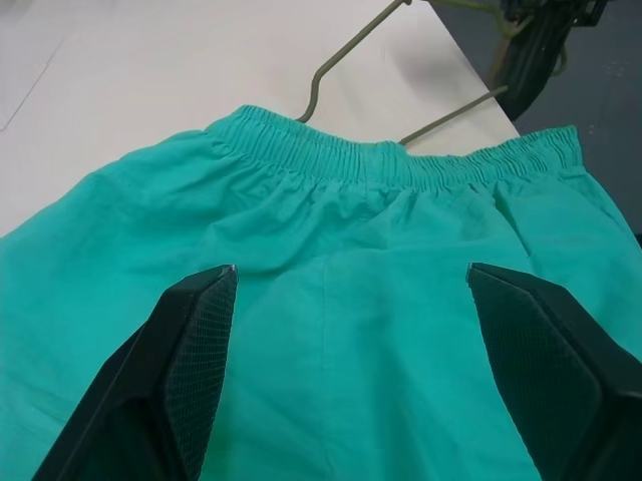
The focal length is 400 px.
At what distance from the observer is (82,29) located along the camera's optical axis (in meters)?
0.395

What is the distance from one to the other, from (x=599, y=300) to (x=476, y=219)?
2.40 inches

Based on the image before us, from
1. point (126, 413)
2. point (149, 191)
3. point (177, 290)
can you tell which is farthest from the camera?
point (149, 191)

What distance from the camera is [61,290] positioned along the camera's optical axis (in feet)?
0.559

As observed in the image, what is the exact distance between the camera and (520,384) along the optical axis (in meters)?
0.078

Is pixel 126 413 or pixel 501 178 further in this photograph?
pixel 501 178

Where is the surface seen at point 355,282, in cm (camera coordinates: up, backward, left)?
(-1.7, -16.9, -1.5)

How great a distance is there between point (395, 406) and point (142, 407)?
0.341 ft

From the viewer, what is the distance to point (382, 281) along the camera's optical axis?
168 mm

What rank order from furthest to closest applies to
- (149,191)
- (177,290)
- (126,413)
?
(149,191)
(177,290)
(126,413)

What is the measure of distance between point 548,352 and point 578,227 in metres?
0.146

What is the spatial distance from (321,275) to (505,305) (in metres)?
0.097

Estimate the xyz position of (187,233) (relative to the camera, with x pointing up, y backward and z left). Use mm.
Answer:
(4, -194, 65)

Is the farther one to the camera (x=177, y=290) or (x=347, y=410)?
(x=347, y=410)

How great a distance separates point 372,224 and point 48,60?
35.2 cm

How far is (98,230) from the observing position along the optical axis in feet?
0.603

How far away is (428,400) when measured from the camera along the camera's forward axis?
13.8 centimetres

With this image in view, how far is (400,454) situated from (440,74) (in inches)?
11.33

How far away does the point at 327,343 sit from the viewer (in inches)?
6.10

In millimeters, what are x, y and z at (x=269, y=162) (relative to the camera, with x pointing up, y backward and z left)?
(44, -217, 28)

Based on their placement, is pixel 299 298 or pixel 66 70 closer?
pixel 299 298

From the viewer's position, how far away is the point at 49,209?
18.4 centimetres

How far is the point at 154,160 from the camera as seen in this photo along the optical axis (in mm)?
203
